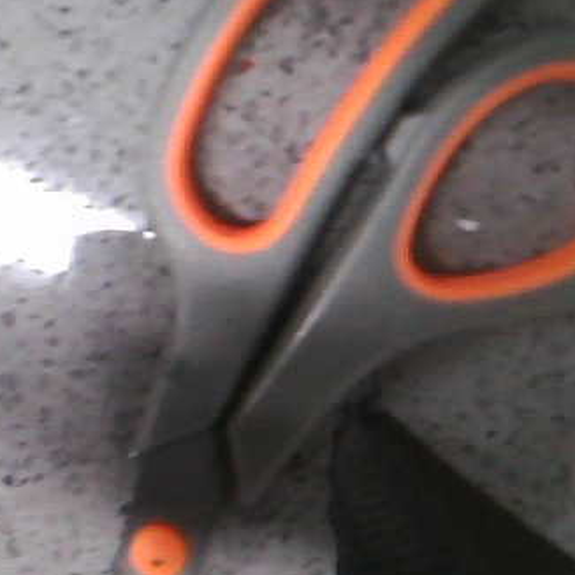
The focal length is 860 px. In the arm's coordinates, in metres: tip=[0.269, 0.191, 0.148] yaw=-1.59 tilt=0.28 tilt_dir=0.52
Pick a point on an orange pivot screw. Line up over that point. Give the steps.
Orange pivot screw: at (157, 551)
Going straight down, the gripper lands at: (192, 408)
Offset right in the picture ~ -0.006 m
Offset up in the picture ~ -0.024 m
Picture right, in the arm's axes = (cos(yaw), sin(yaw)) = (cos(-1.59), sin(-1.59)) = (-0.019, -1.000)
Picture up, in the arm's axes = (-sin(yaw), cos(yaw)) = (1.000, -0.019)
Move = offset right * picture right + offset up * picture up = -0.006 * (-0.019, -1.000) + (-0.024) * (1.000, -0.019) = (-0.024, 0.006) m
Target = tip + move = (0.269, 0.191) + (-0.024, 0.006) = (0.245, 0.197) m
Length of the move = sqrt((-0.024)**2 + 0.006**2) = 0.025 m
Lined up already (within 0.02 m)? 0.025 >= 0.02, so no
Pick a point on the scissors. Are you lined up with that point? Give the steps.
Scissors: at (298, 225)
Going straight down, the gripper lands at: (192, 408)
Offset right in the picture ~ 0.018 m
Offset up in the picture ~ 0.031 m
Picture right, in the arm's axes = (cos(yaw), sin(yaw)) = (cos(-1.59), sin(-1.59)) = (-0.019, -1.000)
Picture up, in the arm's axes = (-sin(yaw), cos(yaw)) = (1.000, -0.019)
Move = offset right * picture right + offset up * picture up = 0.018 * (-0.019, -1.000) + 0.031 * (1.000, -0.019) = (0.031, -0.019) m
Target = tip + move = (0.269, 0.191) + (0.031, -0.019) = (0.300, 0.172) m
Length of the move = sqrt(0.031**2 + (-0.019)**2) = 0.036 m
Lined up (within 0.02 m)? 0.036 >= 0.02, so no
